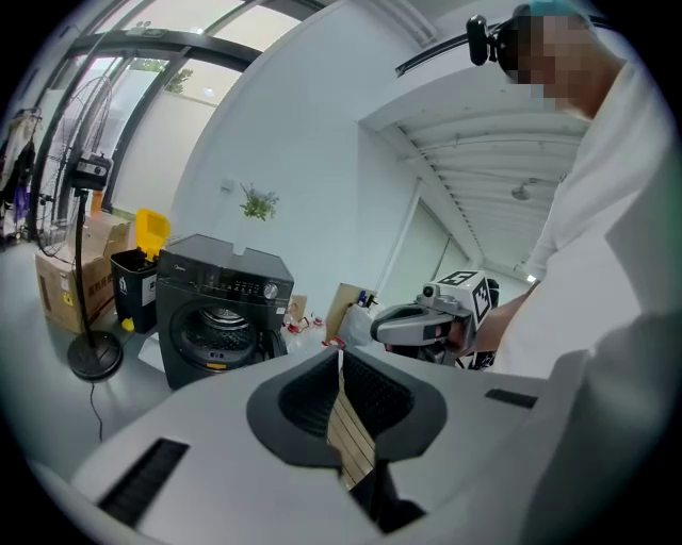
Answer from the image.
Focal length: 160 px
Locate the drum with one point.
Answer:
column 220, row 320
